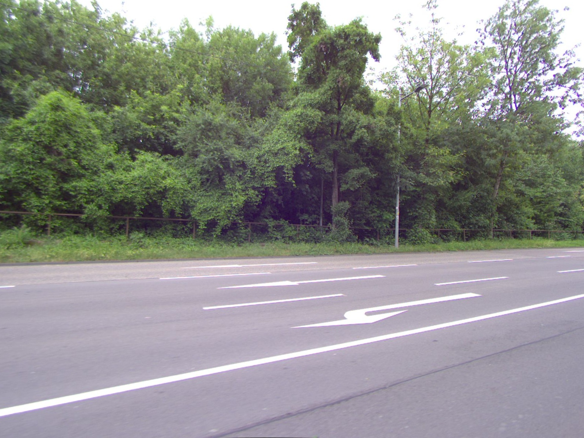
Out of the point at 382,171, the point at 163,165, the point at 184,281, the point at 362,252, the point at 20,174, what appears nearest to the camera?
the point at 184,281

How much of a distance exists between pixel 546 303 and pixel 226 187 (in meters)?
11.1

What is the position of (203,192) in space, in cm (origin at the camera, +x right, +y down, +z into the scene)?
(-369, -106, 1476)

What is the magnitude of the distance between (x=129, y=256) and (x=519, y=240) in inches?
929

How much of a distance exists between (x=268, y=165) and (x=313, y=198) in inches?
165

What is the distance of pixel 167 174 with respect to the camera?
1374cm

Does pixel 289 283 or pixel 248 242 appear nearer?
pixel 289 283

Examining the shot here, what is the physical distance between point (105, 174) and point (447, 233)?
1943 centimetres

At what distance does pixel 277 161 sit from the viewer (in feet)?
49.9

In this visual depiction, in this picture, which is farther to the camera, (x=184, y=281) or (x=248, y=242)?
(x=248, y=242)

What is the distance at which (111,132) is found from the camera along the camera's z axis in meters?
15.9

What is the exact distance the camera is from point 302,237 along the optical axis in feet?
56.7

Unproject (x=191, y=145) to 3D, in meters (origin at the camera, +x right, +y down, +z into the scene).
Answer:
(-4.61, -3.24, 16.20)

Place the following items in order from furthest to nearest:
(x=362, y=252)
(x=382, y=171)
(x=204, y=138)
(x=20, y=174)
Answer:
1. (x=382, y=171)
2. (x=362, y=252)
3. (x=204, y=138)
4. (x=20, y=174)

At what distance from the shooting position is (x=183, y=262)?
440 inches

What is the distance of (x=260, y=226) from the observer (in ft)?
56.2

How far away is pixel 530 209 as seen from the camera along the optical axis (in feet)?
93.4

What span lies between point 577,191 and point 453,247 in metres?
22.5

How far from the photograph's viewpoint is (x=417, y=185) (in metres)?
20.1

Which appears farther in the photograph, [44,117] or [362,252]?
[362,252]

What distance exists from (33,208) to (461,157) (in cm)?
2195

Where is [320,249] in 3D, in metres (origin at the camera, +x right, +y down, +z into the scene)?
(1.20, 1.27, 15.55)

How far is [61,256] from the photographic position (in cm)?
1061
